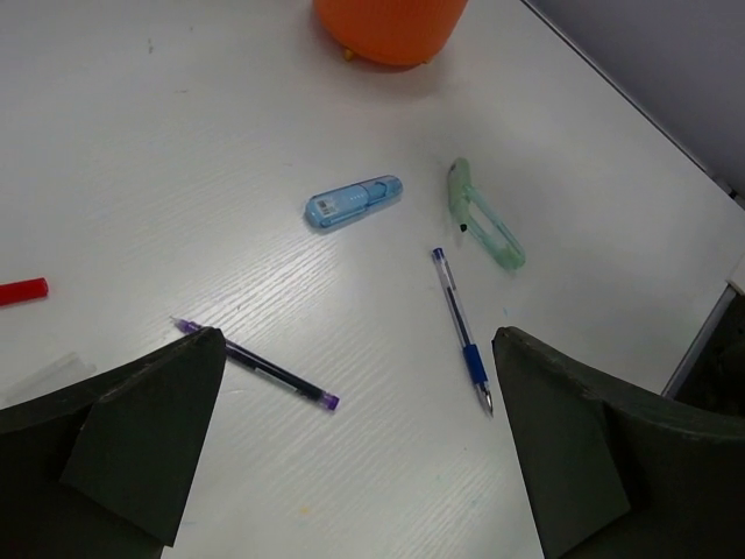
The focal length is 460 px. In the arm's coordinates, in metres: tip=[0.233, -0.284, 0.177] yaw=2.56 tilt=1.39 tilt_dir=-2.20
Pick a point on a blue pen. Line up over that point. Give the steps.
Blue pen: pixel (462, 327)
Where the gripper would land: (296, 431)
Offset right in the image ~ 0.121 m
Offset up in the image ~ 0.082 m
Image right, in the arm's axes = (cos(yaw), sin(yaw)) = (cos(2.56), sin(2.56)) = (-0.836, 0.549)
Image up, in the arm's axes = (-sin(yaw), cos(yaw)) = (-0.549, -0.836)
Move = offset right * image right + offset up * image up = 0.121 * (-0.836, 0.549) + 0.082 * (-0.549, -0.836) = (-0.146, -0.002) m
Goal = tip + move = (0.233, -0.284) + (-0.146, -0.002) = (0.087, -0.286) m
Length of the move = sqrt((-0.146)**2 + (-0.002)**2) = 0.146 m
Lined up before moving (within 0.02 m)? 0.146 >= 0.02, so no
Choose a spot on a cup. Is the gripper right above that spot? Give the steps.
Cup: pixel (389, 26)
Where the gripper would land: (296, 431)
Offset right in the image ~ 0.047 m
Offset up in the image ~ 0.333 m
Image right, in the arm's axes = (cos(yaw), sin(yaw)) = (cos(2.56), sin(2.56)) = (-0.836, 0.549)
Image up, in the arm's axes = (-sin(yaw), cos(yaw)) = (-0.549, -0.836)
Move = offset right * image right + offset up * image up = 0.047 * (-0.836, 0.549) + 0.333 * (-0.549, -0.836) = (-0.222, -0.253) m
Goal = tip + move = (0.233, -0.284) + (-0.222, -0.253) = (0.011, -0.537) m
Length of the move = sqrt((-0.222)**2 + (-0.253)**2) = 0.337 m
Lined up (within 0.02 m)? 0.337 >= 0.02, so no
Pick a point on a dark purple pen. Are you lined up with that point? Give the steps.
Dark purple pen: pixel (275, 374)
Where the gripper would land: (296, 431)
Offset right in the image ~ -0.018 m
Offset up in the image ~ 0.034 m
Image right, in the arm's axes = (cos(yaw), sin(yaw)) = (cos(2.56), sin(2.56)) = (-0.836, 0.549)
Image up, in the arm's axes = (-sin(yaw), cos(yaw)) = (-0.549, -0.836)
Move = offset right * image right + offset up * image up = -0.018 * (-0.836, 0.549) + 0.034 * (-0.549, -0.836) = (-0.004, -0.038) m
Goal = tip + move = (0.233, -0.284) + (-0.004, -0.038) = (0.229, -0.322) m
Length of the move = sqrt((-0.004)**2 + (-0.038)**2) = 0.038 m
Lined up (within 0.02 m)? 0.038 >= 0.02, so no
